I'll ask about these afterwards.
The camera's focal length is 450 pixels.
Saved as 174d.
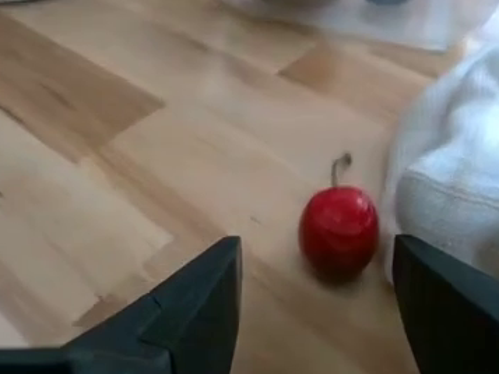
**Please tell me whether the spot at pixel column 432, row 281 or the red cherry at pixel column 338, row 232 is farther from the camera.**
the red cherry at pixel column 338, row 232

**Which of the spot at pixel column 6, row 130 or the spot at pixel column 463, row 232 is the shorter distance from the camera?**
the spot at pixel column 463, row 232

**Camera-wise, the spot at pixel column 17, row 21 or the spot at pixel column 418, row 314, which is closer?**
the spot at pixel column 418, row 314

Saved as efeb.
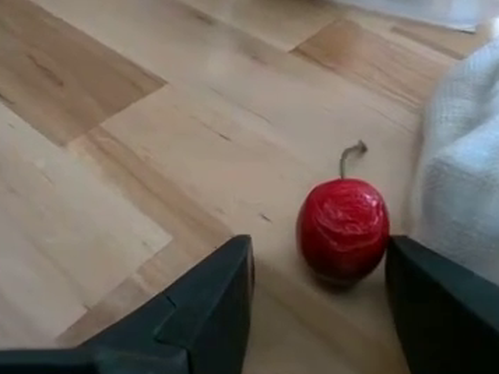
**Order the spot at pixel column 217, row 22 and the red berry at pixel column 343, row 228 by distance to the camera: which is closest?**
the red berry at pixel column 343, row 228

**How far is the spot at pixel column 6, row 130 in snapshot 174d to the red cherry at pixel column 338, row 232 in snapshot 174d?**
12.7 centimeters

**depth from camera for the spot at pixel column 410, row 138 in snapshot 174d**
14.6 centimeters

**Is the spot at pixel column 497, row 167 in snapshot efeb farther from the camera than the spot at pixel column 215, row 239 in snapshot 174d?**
no

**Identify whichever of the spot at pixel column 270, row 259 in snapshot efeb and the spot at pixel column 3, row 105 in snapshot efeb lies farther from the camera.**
the spot at pixel column 3, row 105 in snapshot efeb

